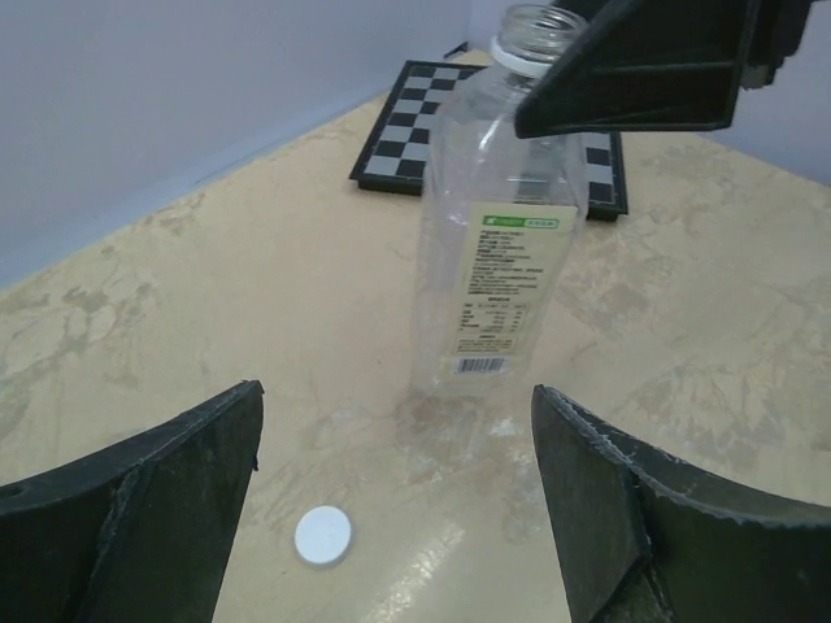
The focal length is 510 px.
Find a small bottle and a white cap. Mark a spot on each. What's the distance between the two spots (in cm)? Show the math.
Small bottle: pixel (507, 197), depth ~ 22.3 cm
White cap: pixel (325, 528), depth ~ 34.9 cm
Difference across the image ~ 22.5 cm
Depth difference = 34.9 - 22.3 = 12.6 cm
Distance = sqrt(difference across the image**2 + depth difference**2) = sqrt(22.5**2 + 12.6**2) = 25.8 cm
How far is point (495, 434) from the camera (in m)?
0.407
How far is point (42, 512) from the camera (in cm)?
6.3
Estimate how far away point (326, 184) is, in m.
0.613
